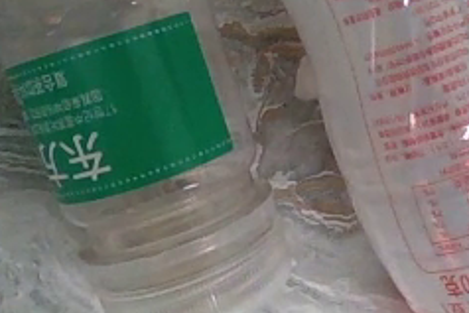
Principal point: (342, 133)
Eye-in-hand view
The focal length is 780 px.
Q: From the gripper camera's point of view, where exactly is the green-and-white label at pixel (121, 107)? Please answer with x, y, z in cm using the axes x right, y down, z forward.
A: -3.9, -0.5, 13.5
